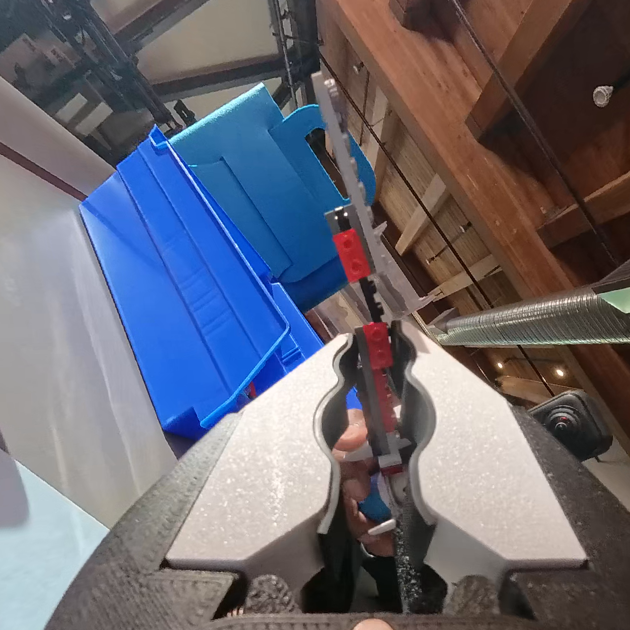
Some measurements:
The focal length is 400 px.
If I'm looking through this camera, how far away is point (113, 619) in millimeters? 55
If I'm looking through this camera, how far away is point (327, 499) in millimeters? 69
If I'm looking through this camera, how far away is the model near (372, 347) in millimeters? 137
If I'm looking through this camera, how far away is point (147, 233) in millimeters? 353
